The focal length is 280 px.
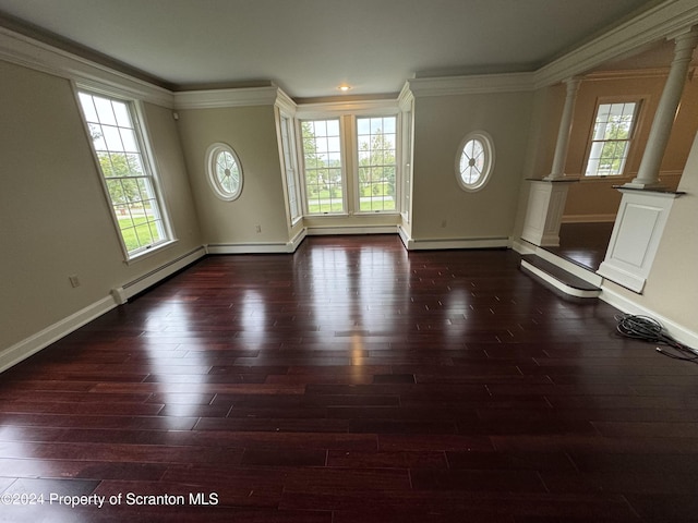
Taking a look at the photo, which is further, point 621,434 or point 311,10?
point 311,10

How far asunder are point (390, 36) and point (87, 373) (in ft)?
13.7

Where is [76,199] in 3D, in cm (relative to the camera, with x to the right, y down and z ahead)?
(-286, -65, 290)

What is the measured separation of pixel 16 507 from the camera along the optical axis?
4.27 ft

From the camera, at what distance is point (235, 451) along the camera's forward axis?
1517 mm

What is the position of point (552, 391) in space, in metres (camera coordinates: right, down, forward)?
(1.35, 0.87, 1.84)

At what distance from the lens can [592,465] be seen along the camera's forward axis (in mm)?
1379

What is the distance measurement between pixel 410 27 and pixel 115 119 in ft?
12.2

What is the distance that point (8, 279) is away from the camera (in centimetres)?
230

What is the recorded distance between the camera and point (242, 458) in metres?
1.48

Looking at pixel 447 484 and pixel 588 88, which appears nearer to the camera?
pixel 447 484

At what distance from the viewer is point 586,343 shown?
91.2 inches

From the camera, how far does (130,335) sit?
269cm

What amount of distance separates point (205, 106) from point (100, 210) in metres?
2.34

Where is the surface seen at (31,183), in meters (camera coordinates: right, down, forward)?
(-2.87, -0.70, 2.50)

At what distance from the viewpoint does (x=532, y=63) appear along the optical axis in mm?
3912

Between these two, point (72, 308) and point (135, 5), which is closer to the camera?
point (135, 5)

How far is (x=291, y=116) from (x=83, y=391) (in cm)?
509

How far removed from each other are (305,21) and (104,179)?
9.22 feet

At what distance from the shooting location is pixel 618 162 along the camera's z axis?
16.4 ft

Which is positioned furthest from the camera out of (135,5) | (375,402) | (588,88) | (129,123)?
(588,88)

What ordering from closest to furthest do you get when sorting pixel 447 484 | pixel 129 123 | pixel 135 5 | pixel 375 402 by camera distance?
pixel 447 484 < pixel 375 402 < pixel 135 5 < pixel 129 123

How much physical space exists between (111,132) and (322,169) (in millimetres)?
3399
